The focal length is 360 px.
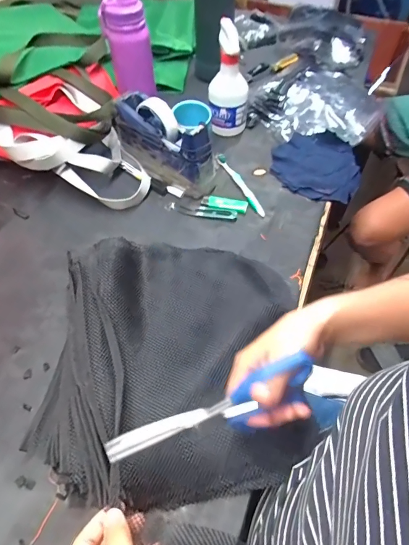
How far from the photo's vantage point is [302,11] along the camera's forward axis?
0.964 metres

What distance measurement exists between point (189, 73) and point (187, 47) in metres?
0.063

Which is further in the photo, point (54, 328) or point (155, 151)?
point (155, 151)

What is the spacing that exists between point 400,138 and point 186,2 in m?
0.718

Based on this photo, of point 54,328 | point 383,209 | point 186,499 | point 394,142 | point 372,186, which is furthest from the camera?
point 372,186

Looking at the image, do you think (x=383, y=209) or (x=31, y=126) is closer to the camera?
(x=31, y=126)

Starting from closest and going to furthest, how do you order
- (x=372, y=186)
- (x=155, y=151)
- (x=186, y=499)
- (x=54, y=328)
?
(x=186, y=499)
(x=54, y=328)
(x=155, y=151)
(x=372, y=186)

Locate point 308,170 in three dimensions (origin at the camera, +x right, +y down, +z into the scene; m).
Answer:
(0.194, -0.190, 0.663)

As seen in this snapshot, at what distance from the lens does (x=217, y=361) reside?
42.5 centimetres

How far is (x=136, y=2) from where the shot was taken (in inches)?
24.28

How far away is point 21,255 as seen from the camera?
0.571 m

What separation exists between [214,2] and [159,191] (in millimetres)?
407

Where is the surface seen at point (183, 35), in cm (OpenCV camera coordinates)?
(-5.7, -63.8, 96.0)

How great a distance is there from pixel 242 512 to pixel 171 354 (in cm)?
17.8

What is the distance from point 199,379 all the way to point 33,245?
367mm

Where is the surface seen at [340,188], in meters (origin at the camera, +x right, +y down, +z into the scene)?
(0.245, -0.151, 0.643)

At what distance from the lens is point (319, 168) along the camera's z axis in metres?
0.667

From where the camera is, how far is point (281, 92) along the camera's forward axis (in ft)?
2.526

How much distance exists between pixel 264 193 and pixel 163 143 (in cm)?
19.6

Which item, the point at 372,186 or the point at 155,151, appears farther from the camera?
the point at 372,186

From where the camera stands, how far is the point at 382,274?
1.358 m

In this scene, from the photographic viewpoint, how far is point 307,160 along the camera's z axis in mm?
680

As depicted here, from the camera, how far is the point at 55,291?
52.3cm
